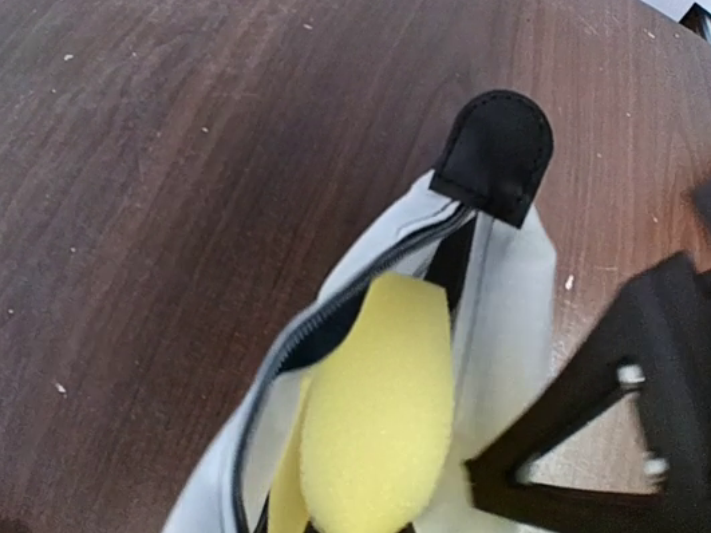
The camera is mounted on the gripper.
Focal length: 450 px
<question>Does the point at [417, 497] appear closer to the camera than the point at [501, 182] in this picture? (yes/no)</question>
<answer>yes</answer>
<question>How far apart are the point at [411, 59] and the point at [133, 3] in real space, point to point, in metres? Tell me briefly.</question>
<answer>0.215 meters or so.</answer>
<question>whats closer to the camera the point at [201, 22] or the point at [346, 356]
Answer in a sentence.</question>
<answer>Pretty sure it's the point at [346, 356].</answer>
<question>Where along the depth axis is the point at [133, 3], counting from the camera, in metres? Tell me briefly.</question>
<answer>0.273 meters, roughly.</answer>
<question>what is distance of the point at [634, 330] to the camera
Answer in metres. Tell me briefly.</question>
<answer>Close to 0.085 meters.</answer>
